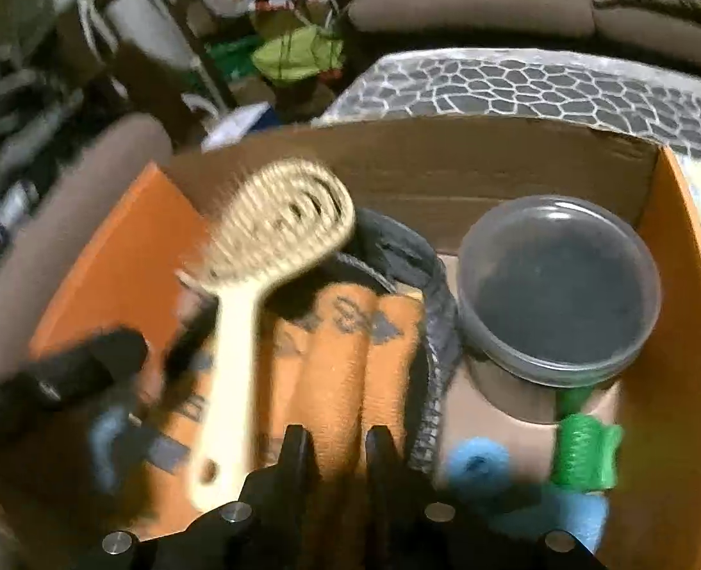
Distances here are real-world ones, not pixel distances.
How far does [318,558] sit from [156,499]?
0.241ft

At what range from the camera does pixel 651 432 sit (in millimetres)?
100

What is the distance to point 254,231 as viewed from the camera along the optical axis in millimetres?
199

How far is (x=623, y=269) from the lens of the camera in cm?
12.7

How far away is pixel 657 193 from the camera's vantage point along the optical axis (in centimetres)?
12.6

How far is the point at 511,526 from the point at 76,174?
814 millimetres

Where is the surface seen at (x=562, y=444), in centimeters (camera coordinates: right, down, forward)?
(9.0, 6.4, 13.7)

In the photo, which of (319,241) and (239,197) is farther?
(239,197)

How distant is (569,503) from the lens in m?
0.110

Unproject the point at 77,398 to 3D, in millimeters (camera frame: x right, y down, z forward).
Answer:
(-86, 33, 99)

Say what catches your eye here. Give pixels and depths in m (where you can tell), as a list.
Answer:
- brush (243,320): 0.157 m
- grey lidded tub (557,288): 0.134 m
- green clip (582,448): 0.128 m
- orange patterned cloth (339,358): 0.124 m
- box (685,397)

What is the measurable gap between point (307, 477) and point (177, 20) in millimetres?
1231

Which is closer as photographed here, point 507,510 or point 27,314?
point 507,510

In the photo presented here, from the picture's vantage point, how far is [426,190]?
0.203m

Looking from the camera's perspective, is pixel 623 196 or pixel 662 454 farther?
pixel 623 196

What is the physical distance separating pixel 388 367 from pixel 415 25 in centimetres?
95.1

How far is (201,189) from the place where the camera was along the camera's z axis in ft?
0.832

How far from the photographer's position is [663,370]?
0.105 m
